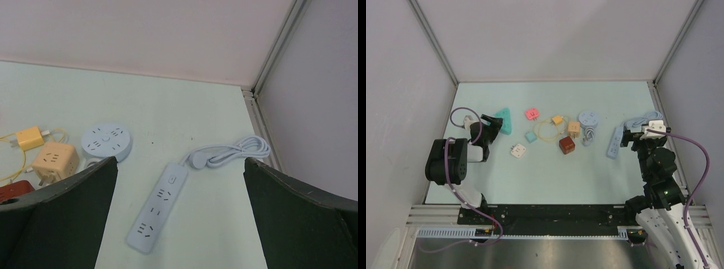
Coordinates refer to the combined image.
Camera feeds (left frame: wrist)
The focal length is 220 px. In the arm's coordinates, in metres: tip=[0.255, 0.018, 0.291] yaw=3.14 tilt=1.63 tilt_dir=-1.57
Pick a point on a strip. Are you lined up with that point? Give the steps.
Strip: pixel (159, 207)
Going straight down, the gripper lands at: (159, 261)
Gap right in the image: about -0.007 m
Gap up in the image: about 0.078 m
Image right, in the arm's axes = (cos(yaw), sin(yaw)) = (cos(3.14), sin(3.14)) = (-1.000, 0.002)
Image up, in the arm's axes = (-sin(yaw), cos(yaw)) = (-0.002, -1.000)
Move = gap right * image right + gap up * image up = -0.007 * (-1.000, 0.002) + 0.078 * (-0.002, -1.000) = (0.007, -0.078) m
Target = tip + move = (0.255, 0.018) + (0.007, -0.078) = (0.262, -0.060) m
Length of the move = sqrt(0.007^2 + (-0.078)^2) = 0.078 m
Lined up (within 0.02 m)? 0.078 >= 0.02, so no
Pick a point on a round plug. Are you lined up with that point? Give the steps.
Round plug: pixel (197, 159)
Going straight down, the gripper lands at: (159, 261)
Gap right in the image: about 0.065 m
Gap up in the image: about 0.187 m
Image right, in the arm's axes = (cos(yaw), sin(yaw)) = (cos(3.14), sin(3.14)) = (-1.000, 0.002)
Image up, in the arm's axes = (-sin(yaw), cos(yaw)) = (-0.002, -1.000)
Move = gap right * image right + gap up * image up = 0.065 * (-1.000, 0.002) + 0.187 * (-0.002, -1.000) = (-0.065, -0.187) m
Target = tip + move = (0.255, 0.018) + (-0.065, -0.187) = (0.190, -0.169) m
Length of the move = sqrt((-0.065)^2 + (-0.187)^2) = 0.198 m
Lined up (within 0.02 m)? 0.198 >= 0.02, so no
